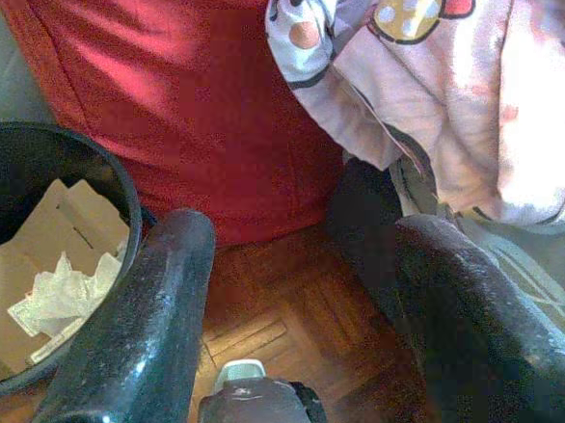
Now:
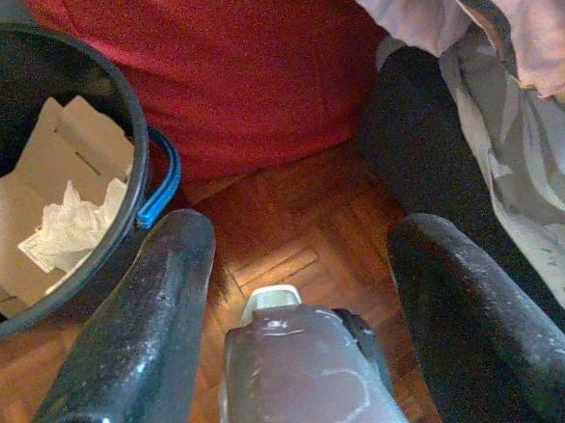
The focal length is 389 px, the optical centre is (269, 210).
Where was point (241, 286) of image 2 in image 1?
[213, 356]
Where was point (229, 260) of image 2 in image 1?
[204, 330]
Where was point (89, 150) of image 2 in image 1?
[85, 226]
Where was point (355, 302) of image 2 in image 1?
[319, 374]
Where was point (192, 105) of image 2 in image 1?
[180, 191]
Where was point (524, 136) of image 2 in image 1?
hidden
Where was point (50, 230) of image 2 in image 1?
[39, 296]
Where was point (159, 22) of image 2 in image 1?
[159, 128]
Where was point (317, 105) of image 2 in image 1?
[290, 193]
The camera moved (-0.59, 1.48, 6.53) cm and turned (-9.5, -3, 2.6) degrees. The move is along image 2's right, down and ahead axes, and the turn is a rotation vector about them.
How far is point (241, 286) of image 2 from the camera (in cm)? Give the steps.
Match in image 1: (213, 356)
Lens distortion: small
Corrected for the turn = (213, 356) rotated by (9.5, 3, -2.6) degrees = (241, 287)
Parallax in y = 287 - 286 = 1 px, too small to triangulate
Depth by eye ≈ 56.3 cm
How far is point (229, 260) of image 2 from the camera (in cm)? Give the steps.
Match in image 1: (204, 330)
Lens distortion: small
Corrected for the turn = (204, 330) rotated by (9.5, 3, -2.6) degrees = (231, 264)
Parallax in y = 264 - 260 = 4 px, too small to triangulate
Depth by eye ≈ 57.5 cm
